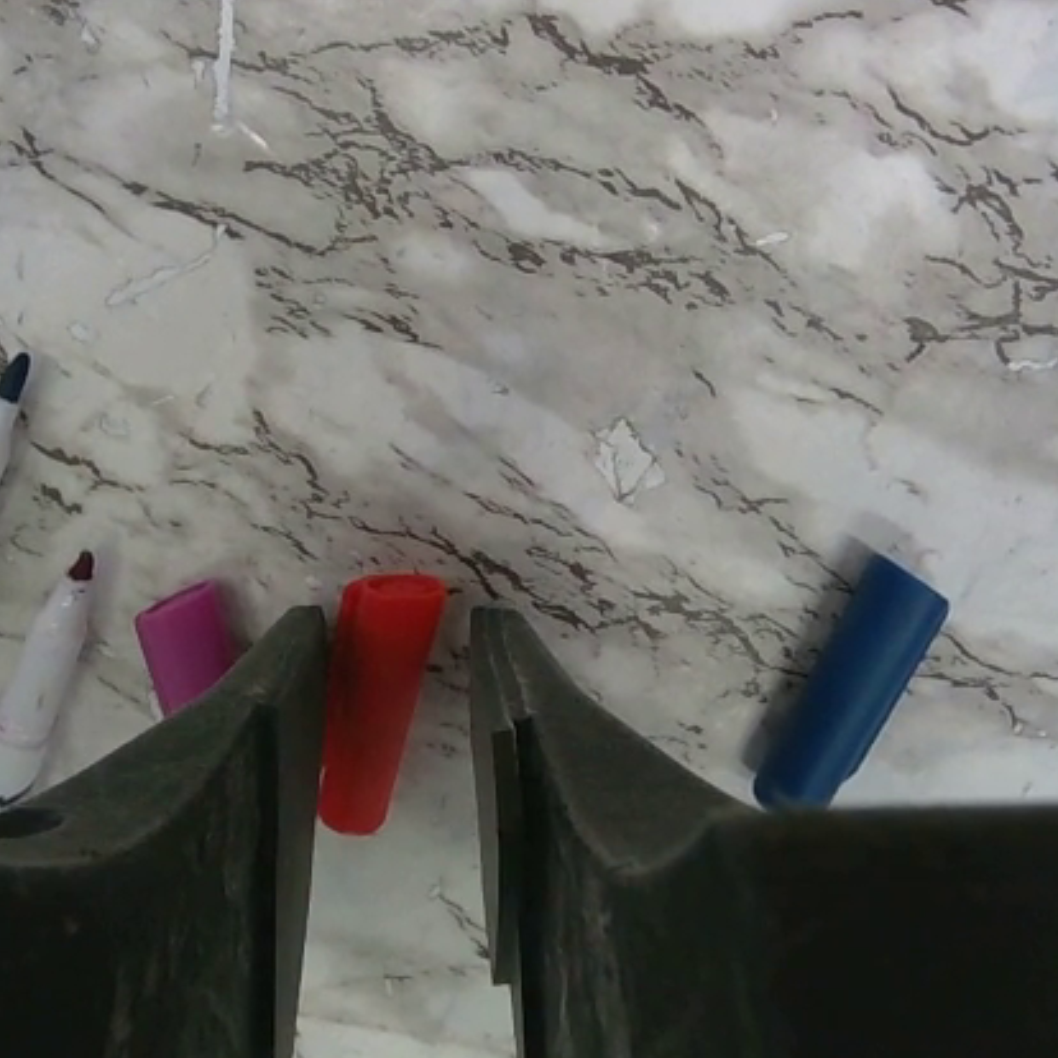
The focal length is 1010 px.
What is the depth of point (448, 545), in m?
0.148
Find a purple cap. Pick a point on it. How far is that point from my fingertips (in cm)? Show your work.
Where the fingertips would meet: at (398, 627), depth ≈ 14.9 cm
Purple cap: at (187, 645), depth ≈ 14.6 cm
Forward = object depth - fingertip depth = 14.6 - 14.9 = -0.3 cm
Right of the fingertips ≈ -3.0 cm
Down from the fingertips ≈ 0.2 cm
Straight-line distance = sqrt(forward^2 + right^2 + down^2) = sqrt((-0.3)^2 + (-3.0)^2 + 0.2^2) = 3.0 cm
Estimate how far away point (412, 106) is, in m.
0.130
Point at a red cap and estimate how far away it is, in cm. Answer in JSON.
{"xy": [392, 612], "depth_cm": 14.2}
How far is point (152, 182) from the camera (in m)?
0.135
